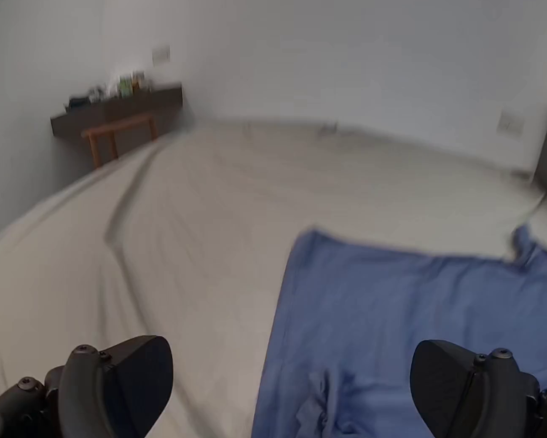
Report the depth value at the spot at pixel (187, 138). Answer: 41.9 inches
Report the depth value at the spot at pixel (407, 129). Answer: 42.3 inches
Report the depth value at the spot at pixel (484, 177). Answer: 29.5 inches
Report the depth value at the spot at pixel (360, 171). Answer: 27.2 inches
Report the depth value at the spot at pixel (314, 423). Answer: 6.7 inches
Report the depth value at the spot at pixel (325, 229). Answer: 17.3 inches
